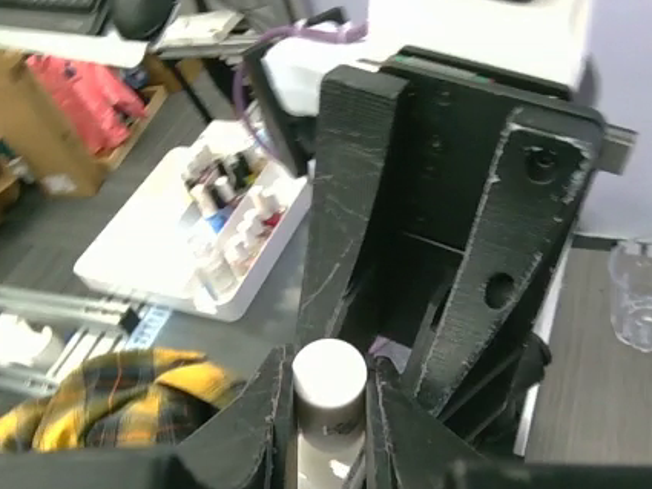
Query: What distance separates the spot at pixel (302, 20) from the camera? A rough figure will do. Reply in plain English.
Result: The camera sees the spot at pixel (302, 20) at a depth of 67 centimeters.
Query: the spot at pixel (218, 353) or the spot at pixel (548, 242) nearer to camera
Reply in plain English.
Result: The spot at pixel (218, 353) and the spot at pixel (548, 242) differ in depth, and the closer of them is the spot at pixel (548, 242).
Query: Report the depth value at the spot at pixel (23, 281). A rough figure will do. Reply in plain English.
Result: The camera sees the spot at pixel (23, 281) at a depth of 227 centimeters.
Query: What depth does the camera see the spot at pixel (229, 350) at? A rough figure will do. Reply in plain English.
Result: In this image, the depth of the spot at pixel (229, 350) is roughly 71 centimeters.
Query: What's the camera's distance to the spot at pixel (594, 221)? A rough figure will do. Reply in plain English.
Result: In camera coordinates, the spot at pixel (594, 221) has a depth of 72 centimeters.
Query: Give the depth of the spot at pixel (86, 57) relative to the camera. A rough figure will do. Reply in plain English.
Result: The depth at the spot at pixel (86, 57) is 58 centimeters.
